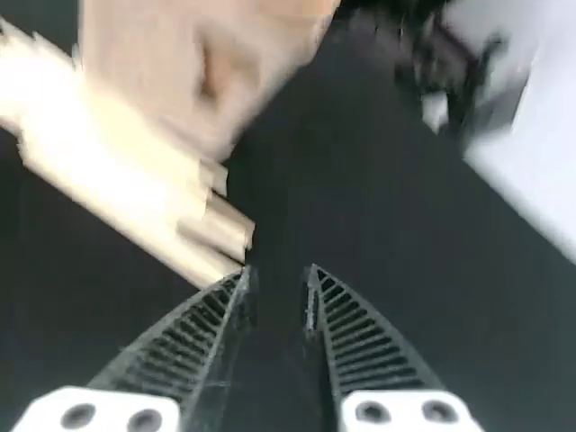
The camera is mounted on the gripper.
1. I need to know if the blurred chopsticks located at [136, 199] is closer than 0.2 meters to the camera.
Nope.
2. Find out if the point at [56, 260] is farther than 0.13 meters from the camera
Yep.
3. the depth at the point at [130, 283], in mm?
~315 millimeters.
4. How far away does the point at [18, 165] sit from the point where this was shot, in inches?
~11.9 inches.
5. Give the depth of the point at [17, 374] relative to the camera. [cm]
~27.3 centimeters.
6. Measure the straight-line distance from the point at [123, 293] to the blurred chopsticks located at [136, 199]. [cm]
~7.4 centimeters.
